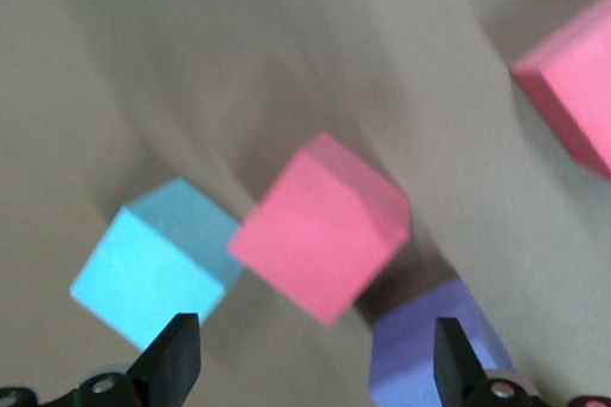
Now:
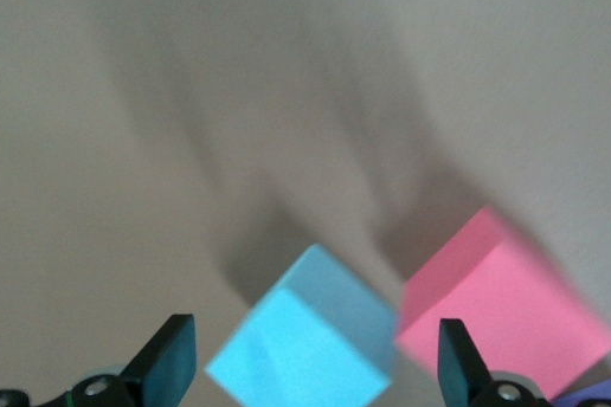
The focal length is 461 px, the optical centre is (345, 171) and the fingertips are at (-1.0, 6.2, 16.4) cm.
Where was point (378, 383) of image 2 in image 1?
[215, 293]
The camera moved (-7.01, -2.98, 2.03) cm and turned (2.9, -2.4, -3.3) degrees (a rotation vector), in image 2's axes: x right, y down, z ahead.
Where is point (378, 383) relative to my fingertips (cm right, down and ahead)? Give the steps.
In image 1: (215, 293)
Lens distortion: small
Without the rotation = (215, 293) rotated by (-2.9, 2.4, 3.3) degrees = (226, 310)
Shift in x = 226 - 378 = -152 px
Pixels from centre = 226 - 345 = -119 px
Depth = (focal length · move right - pixels from centre · move ahead) / shift = (461 · (-7.01) - (-119) · 2.03) / (-152) = (-3231.61 - (-241.57)) / (-152) = -2990.04 / (-152) = 19.7 cm
Right of the camera = (x - centre x) · depth / focal length = (378 - 345) · 19.7 / 461 = 1.4 cm
Down from the camera = (y - centre y) · depth / focal length = (383 - 171) · 19.7 / 461 = 9.1 cm
Offset = (right, down, depth) - fingertips = (1.4, 9.1, 19.7) - (-1.0, 6.2, 16.4) = (2.4, 2.9, 3.3) cm
Would the fingertips close on that exact spot? no
